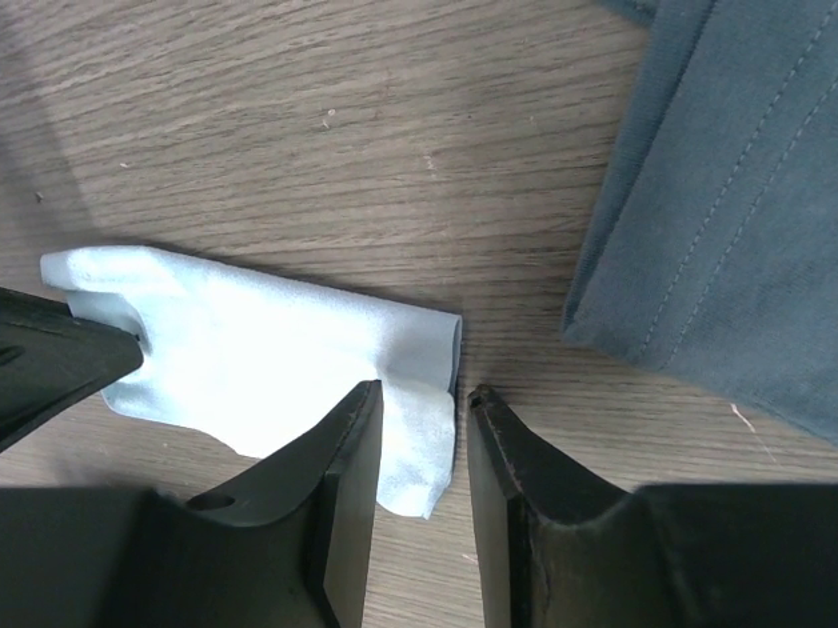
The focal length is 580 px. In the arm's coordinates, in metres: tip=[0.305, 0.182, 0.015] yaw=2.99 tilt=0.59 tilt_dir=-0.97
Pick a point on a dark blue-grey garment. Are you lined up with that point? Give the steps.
Dark blue-grey garment: pixel (790, 280)
Going straight down, the gripper lands at: (425, 391)
Gap right in the picture ≈ 0.073 m
Gap up in the picture ≈ 0.045 m
Picture right, in the arm's axes = (cos(yaw), sin(yaw)) = (cos(2.99), sin(2.99)) = (-0.989, 0.151)
Picture up, in the arm's axes = (-sin(yaw), cos(yaw)) = (-0.151, -0.989)
Move = gap right · picture right + gap up · picture up = 0.073 · (-0.989, 0.151) + 0.045 · (-0.151, -0.989) = (-0.079, -0.033) m
Target = tip + move = (0.305, 0.182) + (-0.079, -0.033) = (0.226, 0.149) m
Distance to move = √((-0.079)² + (-0.033)²) = 0.086 m
Lined up (within 0.02 m)? 0.086 ≥ 0.02, so no
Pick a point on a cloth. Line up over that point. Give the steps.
Cloth: pixel (263, 343)
Going straight down, the gripper lands at: (425, 391)
Gap right in the picture ≈ -0.053 m
Gap up in the picture ≈ 0.003 m
Picture right, in the arm's axes = (cos(yaw), sin(yaw)) = (cos(2.99), sin(2.99)) = (-0.989, 0.151)
Picture up, in the arm's axes = (-sin(yaw), cos(yaw)) = (-0.151, -0.989)
Move = gap right · picture right + gap up · picture up = -0.053 · (-0.989, 0.151) + 0.003 · (-0.151, -0.989) = (0.052, -0.011) m
Target = tip + move = (0.305, 0.182) + (0.052, -0.011) = (0.357, 0.171) m
Distance to move = √(0.052² + (-0.011)²) = 0.053 m
Lined up before moving (within 0.02 m)? 0.053 ≥ 0.02, so no
